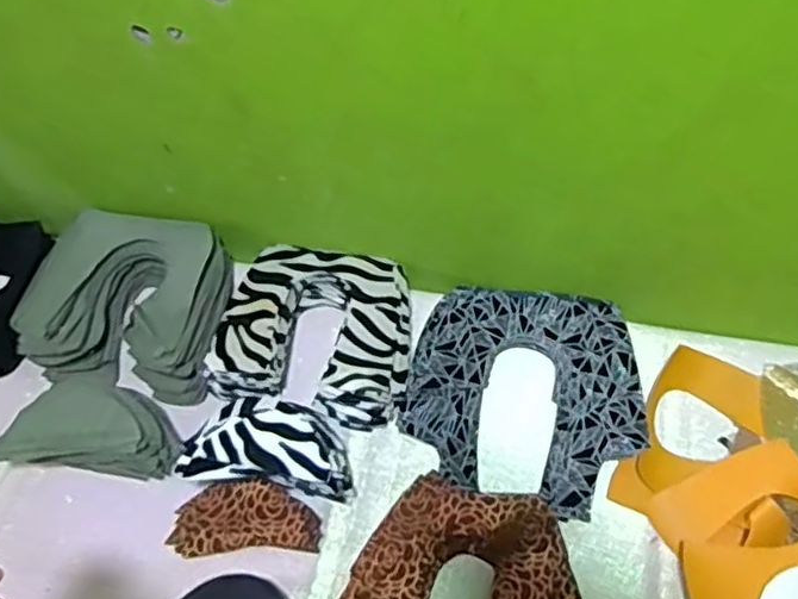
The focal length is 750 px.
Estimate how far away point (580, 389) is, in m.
0.609
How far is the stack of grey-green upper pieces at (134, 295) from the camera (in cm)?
65.0
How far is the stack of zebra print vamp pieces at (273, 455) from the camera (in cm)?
58.0
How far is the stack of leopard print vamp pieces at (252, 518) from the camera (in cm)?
58.5
